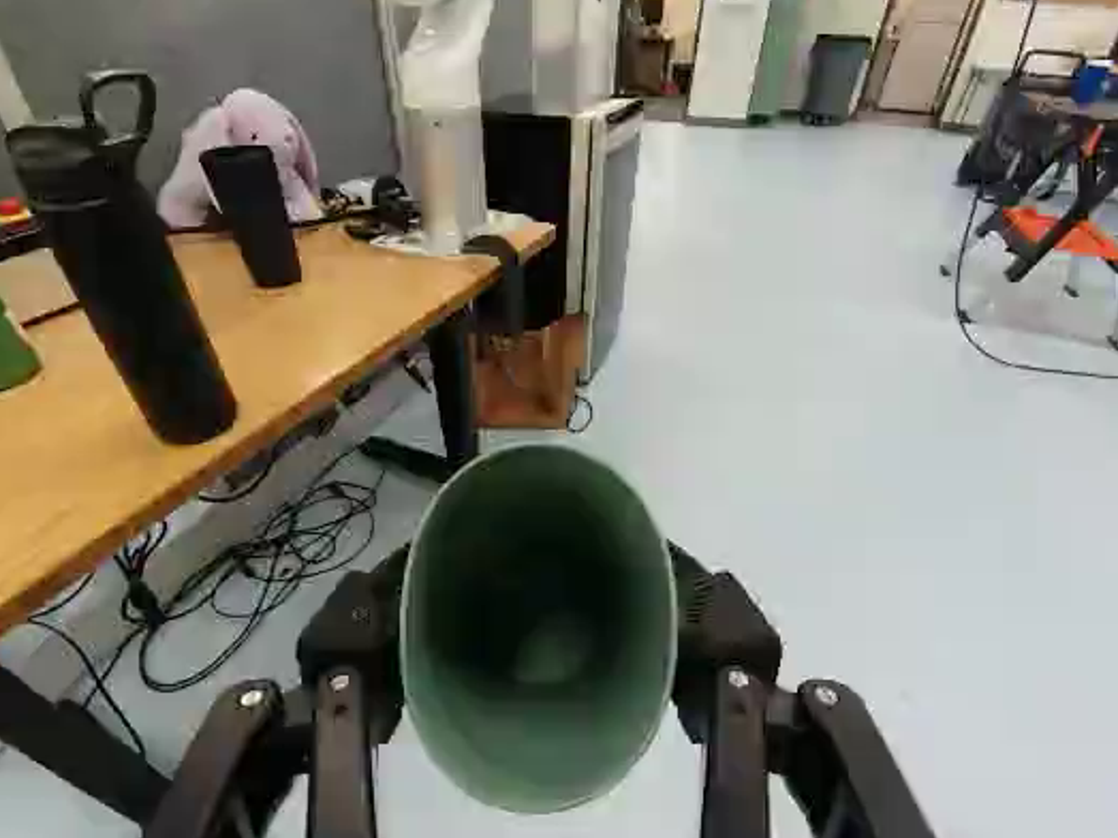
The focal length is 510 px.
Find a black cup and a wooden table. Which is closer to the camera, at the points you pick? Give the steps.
Black cup: at (251, 214), depth: about 67.1 cm
Wooden table: at (300, 351), depth: about 60.2 cm
Compare the depths: 60.2 < 67.1
Answer: wooden table
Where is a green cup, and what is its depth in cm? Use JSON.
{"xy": [544, 768], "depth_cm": 12.8}
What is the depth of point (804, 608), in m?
1.152
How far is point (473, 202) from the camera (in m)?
0.850
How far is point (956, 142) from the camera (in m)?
5.578
